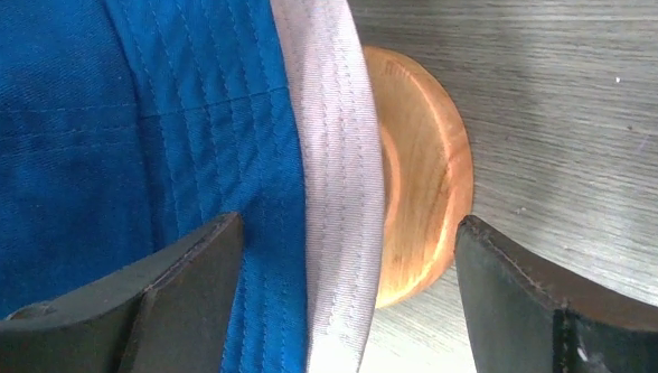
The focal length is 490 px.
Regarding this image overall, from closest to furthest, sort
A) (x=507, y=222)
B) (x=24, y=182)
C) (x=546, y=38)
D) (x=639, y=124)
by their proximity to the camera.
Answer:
(x=24, y=182) < (x=639, y=124) < (x=546, y=38) < (x=507, y=222)

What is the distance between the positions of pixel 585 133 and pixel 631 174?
0.03 meters

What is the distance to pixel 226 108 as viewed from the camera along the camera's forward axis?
14.6 cm

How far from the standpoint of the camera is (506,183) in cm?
23.2

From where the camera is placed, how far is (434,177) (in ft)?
0.75

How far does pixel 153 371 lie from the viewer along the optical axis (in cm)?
8.9

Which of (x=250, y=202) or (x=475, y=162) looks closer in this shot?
(x=250, y=202)

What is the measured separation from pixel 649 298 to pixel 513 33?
13.0 centimetres

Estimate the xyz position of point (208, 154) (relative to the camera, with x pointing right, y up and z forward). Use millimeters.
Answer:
(-36, 10, 146)

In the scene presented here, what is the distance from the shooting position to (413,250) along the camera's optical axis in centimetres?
23.7

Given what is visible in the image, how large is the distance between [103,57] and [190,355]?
0.09 metres

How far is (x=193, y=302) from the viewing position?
0.11 metres

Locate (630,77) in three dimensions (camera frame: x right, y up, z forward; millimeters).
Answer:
(123, 44, 188)

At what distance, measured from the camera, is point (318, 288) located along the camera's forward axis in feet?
0.50

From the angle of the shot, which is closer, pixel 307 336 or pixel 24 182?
pixel 24 182

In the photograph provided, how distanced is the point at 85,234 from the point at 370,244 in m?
0.08

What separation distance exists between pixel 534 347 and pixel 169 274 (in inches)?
2.76

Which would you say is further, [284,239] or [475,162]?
[475,162]

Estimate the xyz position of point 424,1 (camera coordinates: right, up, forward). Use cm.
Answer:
(5.2, 10.1, 25.7)

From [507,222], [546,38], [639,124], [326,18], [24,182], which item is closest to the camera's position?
[24,182]

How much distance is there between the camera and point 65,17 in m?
0.14

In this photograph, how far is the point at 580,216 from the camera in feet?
0.68

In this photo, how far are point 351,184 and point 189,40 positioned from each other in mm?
64
